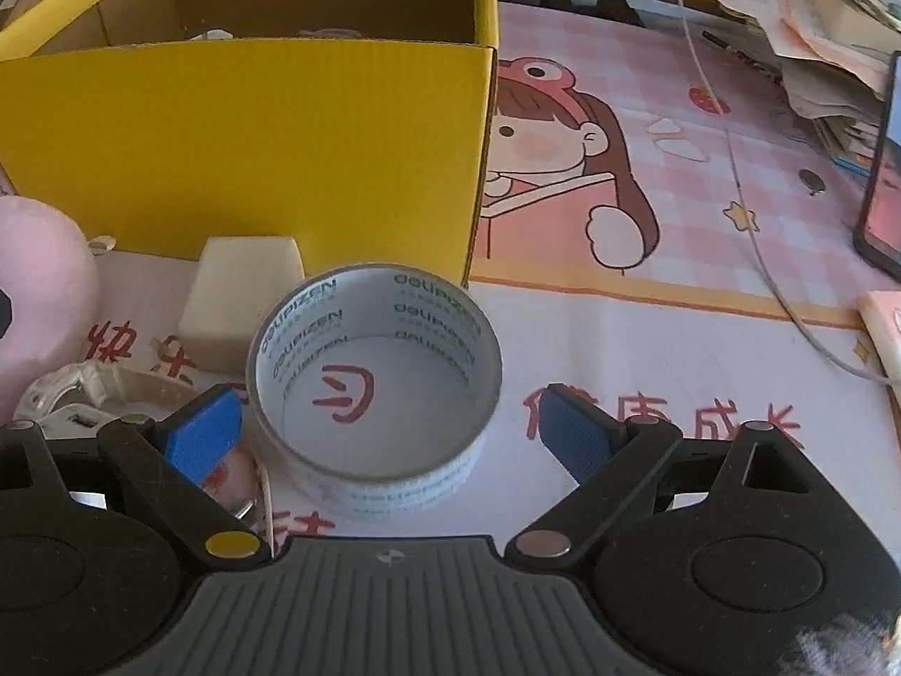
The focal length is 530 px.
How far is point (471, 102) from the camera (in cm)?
15.5
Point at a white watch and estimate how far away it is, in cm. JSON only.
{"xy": [101, 396], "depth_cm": 17.8}
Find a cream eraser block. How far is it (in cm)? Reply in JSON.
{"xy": [242, 304], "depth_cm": 19.7}
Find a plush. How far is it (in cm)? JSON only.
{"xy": [16, 276], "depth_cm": 16.4}
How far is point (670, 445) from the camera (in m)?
0.08
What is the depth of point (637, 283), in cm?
23.4
